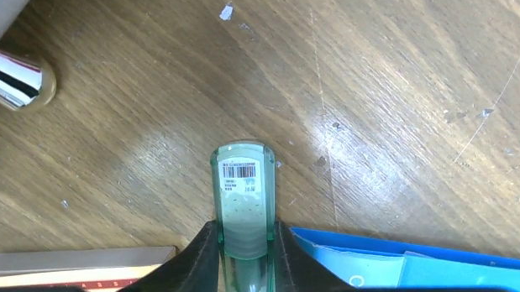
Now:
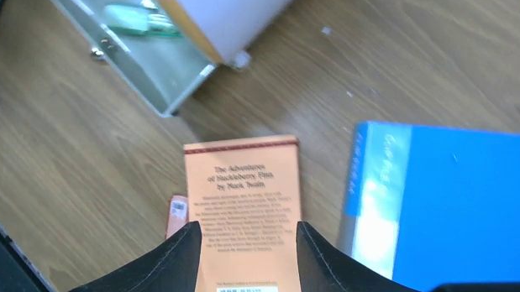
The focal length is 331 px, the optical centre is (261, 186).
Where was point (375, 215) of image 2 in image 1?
out of view
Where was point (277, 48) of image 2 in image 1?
[117, 49]
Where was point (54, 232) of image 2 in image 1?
out of view
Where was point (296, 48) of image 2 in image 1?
[161, 52]
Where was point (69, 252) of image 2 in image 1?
out of view
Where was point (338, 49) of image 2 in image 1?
[254, 63]
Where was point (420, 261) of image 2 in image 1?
out of view
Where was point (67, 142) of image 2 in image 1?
out of view
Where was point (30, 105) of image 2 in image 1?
out of view
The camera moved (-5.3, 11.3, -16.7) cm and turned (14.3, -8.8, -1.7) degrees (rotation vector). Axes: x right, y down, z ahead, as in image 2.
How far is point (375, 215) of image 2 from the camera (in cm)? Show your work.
Match in image 1: out of view, so can't triangulate
Depth ≈ 28.5 cm
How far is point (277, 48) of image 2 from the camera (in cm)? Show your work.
Match in image 1: (117, 49)
Lens distortion: small
With the camera's turn undone = (117, 49) rotated by (-14.3, 8.8, 1.7) degrees = (184, 140)
Disparity in x = 184 - 277 = -93 px
Pixels from centre = 184 - 261 = -77 px
Depth = (focal length × move right - pixels from centre × move ahead) / disparity = (331 × (-5.3) - (-77) × (-16.7)) / (-93) = (-1754.3 - 1285.9) / (-93) = -3040.2 / (-93) = 32.7 cm
